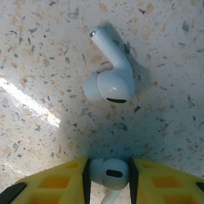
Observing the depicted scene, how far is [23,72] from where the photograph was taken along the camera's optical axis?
81 mm

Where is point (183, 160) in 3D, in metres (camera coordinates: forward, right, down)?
(0.089, 0.045, 0.033)

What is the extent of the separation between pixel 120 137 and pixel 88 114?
0.068 feet

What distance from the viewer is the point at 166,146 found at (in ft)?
0.29

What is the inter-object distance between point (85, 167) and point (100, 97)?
0.108ft

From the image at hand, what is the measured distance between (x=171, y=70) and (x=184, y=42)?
0.51 inches

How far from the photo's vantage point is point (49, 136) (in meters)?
0.09

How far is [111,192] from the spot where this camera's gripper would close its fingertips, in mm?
16

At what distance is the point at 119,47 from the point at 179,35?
0.088 feet

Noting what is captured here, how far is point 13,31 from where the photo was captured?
76 millimetres

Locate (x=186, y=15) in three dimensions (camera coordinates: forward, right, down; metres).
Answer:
(0.069, 0.036, -0.037)

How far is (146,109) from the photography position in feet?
0.27

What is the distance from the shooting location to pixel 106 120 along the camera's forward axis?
0.09 meters

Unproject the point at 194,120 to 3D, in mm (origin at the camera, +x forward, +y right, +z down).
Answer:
(82, 47, 9)

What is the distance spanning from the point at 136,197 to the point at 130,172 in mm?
15

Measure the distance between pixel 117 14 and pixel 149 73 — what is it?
2.9cm

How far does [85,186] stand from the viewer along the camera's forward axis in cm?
7.3

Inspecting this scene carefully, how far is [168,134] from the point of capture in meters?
0.09

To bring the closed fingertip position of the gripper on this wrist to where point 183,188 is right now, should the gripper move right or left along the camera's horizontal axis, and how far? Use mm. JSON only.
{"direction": "right", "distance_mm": 24}

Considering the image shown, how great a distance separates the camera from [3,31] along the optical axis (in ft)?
0.25

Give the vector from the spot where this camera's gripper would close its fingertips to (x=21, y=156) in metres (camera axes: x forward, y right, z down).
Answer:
(0.002, -0.050, -0.005)
